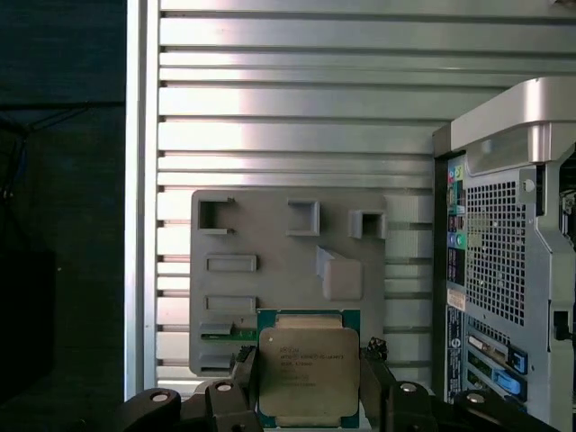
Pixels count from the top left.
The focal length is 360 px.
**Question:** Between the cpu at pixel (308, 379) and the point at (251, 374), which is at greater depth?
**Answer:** The cpu at pixel (308, 379).

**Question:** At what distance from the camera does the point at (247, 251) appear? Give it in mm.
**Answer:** Approx. 400 mm.

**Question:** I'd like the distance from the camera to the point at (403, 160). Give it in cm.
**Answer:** Approx. 40.7 cm.

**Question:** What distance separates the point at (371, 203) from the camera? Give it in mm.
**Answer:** Approx. 402 mm.

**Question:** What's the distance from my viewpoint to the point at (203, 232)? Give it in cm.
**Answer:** Approx. 36.1 cm.

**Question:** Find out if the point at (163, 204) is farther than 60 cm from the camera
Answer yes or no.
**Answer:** No.

